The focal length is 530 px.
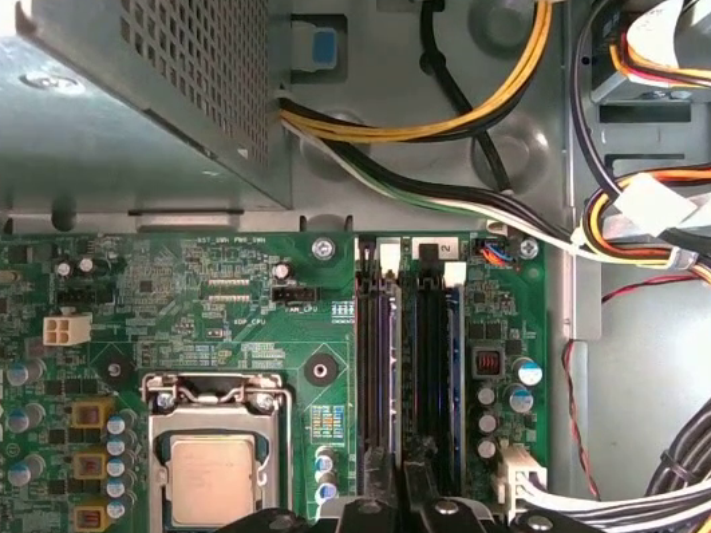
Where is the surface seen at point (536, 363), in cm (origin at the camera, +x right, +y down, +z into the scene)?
(6.3, 3.4, 18.5)

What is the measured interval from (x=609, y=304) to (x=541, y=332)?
34mm

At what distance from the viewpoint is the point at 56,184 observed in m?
0.14

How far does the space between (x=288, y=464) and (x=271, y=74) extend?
0.13 m

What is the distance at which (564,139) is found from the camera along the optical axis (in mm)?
197

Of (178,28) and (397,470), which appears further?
(397,470)

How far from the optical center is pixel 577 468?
0.19 m

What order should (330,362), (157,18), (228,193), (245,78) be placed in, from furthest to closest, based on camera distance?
(330,362)
(228,193)
(245,78)
(157,18)

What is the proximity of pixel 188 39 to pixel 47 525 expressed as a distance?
0.19m

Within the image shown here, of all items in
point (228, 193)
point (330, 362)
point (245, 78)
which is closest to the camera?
point (245, 78)

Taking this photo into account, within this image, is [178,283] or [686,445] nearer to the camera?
[686,445]

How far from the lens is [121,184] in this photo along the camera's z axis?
0.461 ft

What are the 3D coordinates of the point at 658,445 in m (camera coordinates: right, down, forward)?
(0.116, 0.069, 0.200)

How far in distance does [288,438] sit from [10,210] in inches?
5.32

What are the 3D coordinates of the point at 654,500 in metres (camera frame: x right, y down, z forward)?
(0.078, 0.061, 0.136)

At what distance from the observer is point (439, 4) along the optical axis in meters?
0.20

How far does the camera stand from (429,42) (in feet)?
0.65

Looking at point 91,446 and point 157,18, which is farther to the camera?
point 91,446

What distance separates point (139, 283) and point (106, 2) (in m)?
0.14

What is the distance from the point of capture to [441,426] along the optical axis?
0.572 ft

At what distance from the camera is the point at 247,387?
18.8 centimetres

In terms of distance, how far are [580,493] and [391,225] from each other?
0.396 feet

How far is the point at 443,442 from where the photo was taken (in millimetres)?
174
